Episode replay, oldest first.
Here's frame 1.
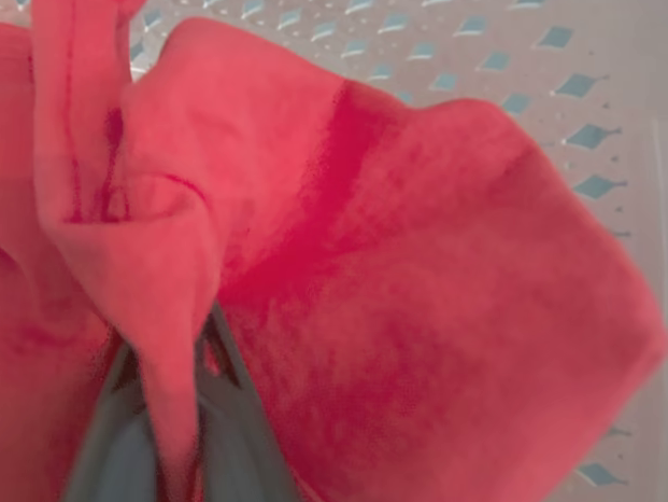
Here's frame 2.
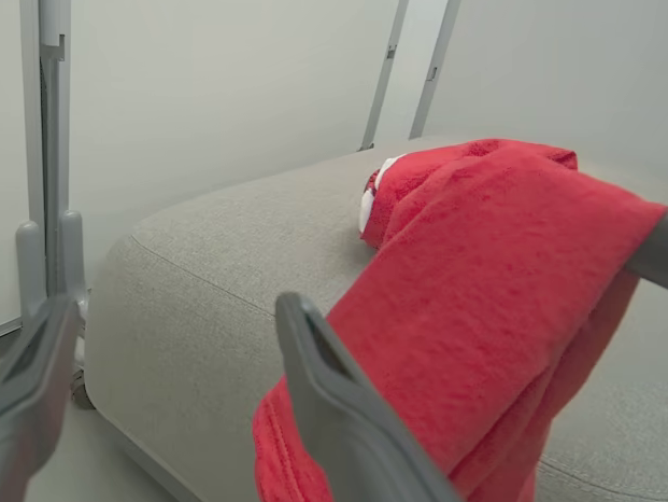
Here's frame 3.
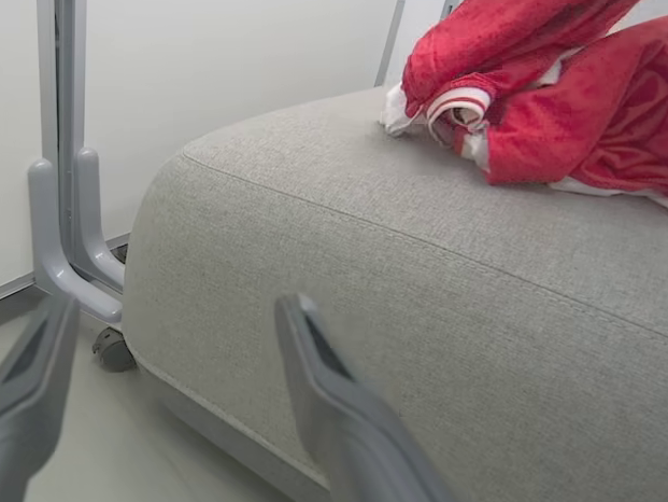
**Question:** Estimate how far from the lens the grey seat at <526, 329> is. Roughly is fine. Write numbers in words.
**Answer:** thirty-five centimetres

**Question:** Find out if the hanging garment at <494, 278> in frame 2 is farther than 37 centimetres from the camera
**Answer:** no

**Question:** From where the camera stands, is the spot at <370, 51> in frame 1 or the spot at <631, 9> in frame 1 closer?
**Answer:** the spot at <631, 9> in frame 1

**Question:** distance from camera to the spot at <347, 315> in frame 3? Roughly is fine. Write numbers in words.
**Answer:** thirty-eight centimetres

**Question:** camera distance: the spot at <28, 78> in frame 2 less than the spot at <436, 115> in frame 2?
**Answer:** yes

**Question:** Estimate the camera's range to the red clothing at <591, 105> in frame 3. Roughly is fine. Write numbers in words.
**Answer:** forty centimetres

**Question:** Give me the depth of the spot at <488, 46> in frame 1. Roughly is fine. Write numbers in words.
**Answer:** fifteen centimetres

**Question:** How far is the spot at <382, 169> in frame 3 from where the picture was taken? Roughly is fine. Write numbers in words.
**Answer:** forty-three centimetres

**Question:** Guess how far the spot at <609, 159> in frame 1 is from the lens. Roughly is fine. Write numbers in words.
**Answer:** fifteen centimetres

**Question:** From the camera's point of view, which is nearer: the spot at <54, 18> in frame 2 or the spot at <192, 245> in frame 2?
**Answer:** the spot at <192, 245> in frame 2

